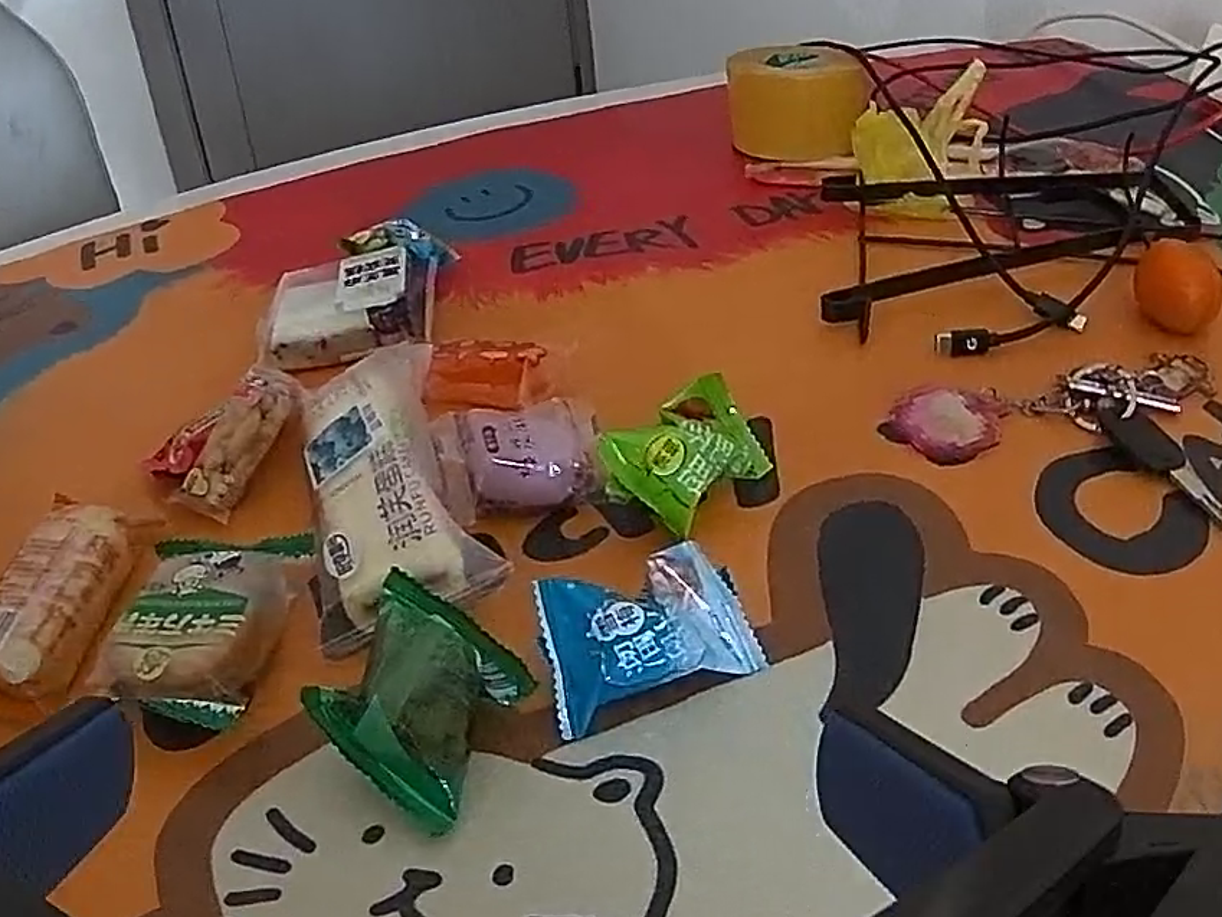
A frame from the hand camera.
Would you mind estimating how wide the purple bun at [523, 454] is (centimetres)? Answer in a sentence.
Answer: A gripper closing on the purple bun at [523, 454] needs an opening of about 4.4 cm.
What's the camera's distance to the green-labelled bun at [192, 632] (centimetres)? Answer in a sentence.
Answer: The camera is separated from the green-labelled bun at [192, 632] by 31.2 cm.
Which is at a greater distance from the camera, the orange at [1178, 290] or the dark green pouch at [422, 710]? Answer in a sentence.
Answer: Between the orange at [1178, 290] and the dark green pouch at [422, 710], the one lying at greater depth is the orange.
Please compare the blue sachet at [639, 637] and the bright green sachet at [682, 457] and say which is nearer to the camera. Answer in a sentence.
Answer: Of the blue sachet at [639, 637] and the bright green sachet at [682, 457], the camera is closer to the blue sachet.
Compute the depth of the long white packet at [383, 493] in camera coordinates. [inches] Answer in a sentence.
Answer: From the lens, the long white packet at [383, 493] is about 13.3 in away.
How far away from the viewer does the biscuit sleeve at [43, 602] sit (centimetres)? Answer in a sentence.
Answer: The camera is separated from the biscuit sleeve at [43, 602] by 32.9 cm.
